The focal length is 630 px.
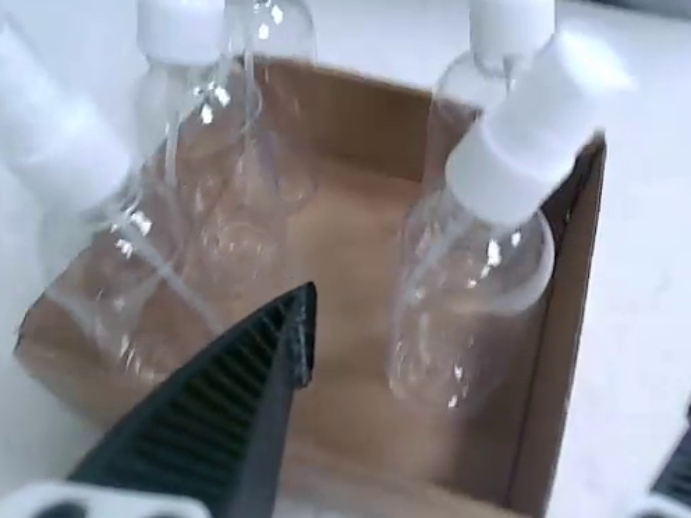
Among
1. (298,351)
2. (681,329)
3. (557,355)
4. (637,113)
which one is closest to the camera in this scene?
(298,351)

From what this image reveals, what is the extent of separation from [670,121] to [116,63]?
301 mm

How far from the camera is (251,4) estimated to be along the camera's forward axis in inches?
7.75

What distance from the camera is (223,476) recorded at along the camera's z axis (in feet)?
0.292

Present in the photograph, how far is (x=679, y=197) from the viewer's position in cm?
28.3

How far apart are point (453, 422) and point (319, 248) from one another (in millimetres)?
92

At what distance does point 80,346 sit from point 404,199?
0.146 m

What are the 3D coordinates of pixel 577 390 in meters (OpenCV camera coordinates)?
(0.085, 0.048, 0.229)

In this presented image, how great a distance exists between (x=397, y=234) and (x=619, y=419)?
112mm

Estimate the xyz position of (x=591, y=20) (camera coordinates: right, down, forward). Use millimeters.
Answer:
(148, -144, 370)

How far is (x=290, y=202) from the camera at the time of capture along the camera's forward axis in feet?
0.908

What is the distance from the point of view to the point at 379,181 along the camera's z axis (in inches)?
11.33

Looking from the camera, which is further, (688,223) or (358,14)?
(358,14)

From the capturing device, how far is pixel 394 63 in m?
0.353

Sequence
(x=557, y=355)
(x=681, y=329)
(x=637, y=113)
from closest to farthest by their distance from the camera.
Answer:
(x=557, y=355) < (x=681, y=329) < (x=637, y=113)

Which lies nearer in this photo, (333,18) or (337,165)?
(337,165)

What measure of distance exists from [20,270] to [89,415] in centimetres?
8.2

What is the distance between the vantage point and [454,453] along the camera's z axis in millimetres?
214

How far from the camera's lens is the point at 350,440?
0.720 feet

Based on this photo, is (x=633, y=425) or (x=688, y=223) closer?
(x=633, y=425)

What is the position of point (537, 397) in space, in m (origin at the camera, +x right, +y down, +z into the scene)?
(0.064, 0.046, 0.208)

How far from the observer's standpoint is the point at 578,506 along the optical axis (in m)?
0.205
